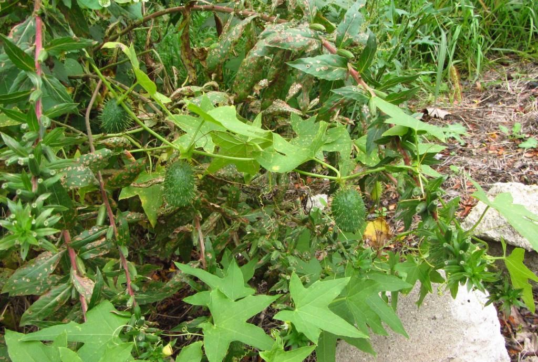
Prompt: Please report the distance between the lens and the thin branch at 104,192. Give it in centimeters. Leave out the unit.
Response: 74.7

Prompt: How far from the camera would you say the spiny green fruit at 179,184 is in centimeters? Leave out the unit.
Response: 70.6

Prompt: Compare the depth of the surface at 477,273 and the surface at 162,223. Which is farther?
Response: surface at 162,223

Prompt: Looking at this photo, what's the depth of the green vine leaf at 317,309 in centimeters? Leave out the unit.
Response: 65.3

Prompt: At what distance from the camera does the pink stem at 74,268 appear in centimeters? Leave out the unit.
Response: 66.6

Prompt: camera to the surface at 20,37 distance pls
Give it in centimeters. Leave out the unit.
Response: 71.9

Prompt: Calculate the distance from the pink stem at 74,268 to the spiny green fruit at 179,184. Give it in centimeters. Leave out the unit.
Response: 13.2

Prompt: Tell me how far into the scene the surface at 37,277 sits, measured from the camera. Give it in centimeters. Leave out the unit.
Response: 67.0

